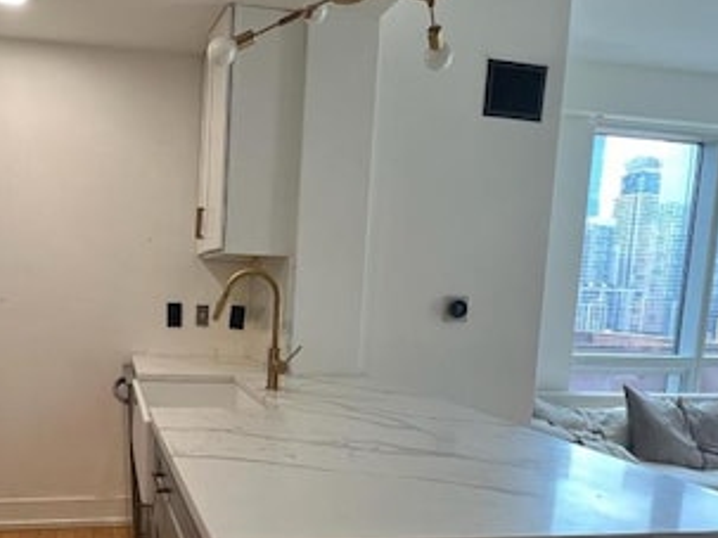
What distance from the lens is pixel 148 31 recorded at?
316 centimetres

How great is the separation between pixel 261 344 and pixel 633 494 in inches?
84.7

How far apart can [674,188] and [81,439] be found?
423 centimetres

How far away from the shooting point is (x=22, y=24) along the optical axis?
3.01 meters

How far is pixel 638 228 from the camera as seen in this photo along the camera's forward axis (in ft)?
16.7

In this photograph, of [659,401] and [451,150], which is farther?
[659,401]

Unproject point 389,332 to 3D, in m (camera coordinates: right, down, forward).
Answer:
(0.12, 0.32, 3.29)

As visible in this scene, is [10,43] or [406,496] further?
[10,43]

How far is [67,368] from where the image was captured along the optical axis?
3.19 m

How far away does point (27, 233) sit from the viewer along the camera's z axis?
3152 mm

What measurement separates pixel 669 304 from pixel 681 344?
30 cm

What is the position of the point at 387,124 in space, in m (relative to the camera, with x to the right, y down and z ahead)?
(0.09, -0.64, 3.32)

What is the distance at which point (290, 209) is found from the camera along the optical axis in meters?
3.00

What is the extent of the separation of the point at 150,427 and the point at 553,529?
47.0 inches

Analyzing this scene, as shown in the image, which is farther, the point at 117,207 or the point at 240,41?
the point at 117,207

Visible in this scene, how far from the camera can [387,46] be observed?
10.9ft

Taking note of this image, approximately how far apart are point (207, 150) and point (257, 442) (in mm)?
2043

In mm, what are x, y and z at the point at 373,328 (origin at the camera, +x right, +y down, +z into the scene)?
(38, 295, 3264)

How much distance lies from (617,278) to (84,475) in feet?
12.1

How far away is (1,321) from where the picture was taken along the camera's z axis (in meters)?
3.08

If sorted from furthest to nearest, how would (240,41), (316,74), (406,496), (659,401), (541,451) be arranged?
(659,401)
(316,74)
(240,41)
(541,451)
(406,496)

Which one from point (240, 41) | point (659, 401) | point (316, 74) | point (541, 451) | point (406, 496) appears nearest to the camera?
point (406, 496)

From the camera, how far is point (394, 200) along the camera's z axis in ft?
10.9
